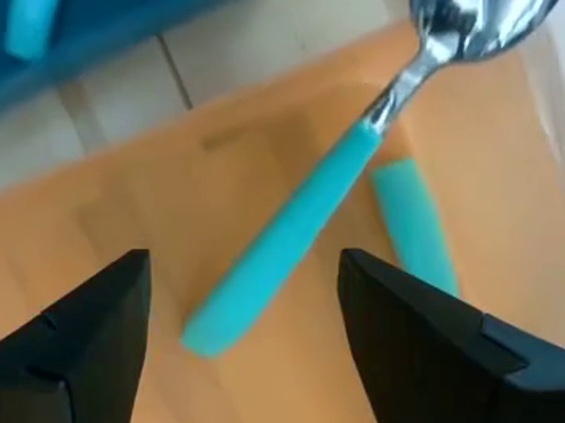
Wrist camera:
> Which horizontal and vertical shift centers the end effector on the teal-handled spoon near [371, 144]? No need to be exact. Don't use digits.
four centimetres to the right, one centimetre up
> Project the fingertip-to-teal-handled spoon near [371, 144] vector onto the approach axis: how long is it? No need to be exact. Don't use digits.
six centimetres
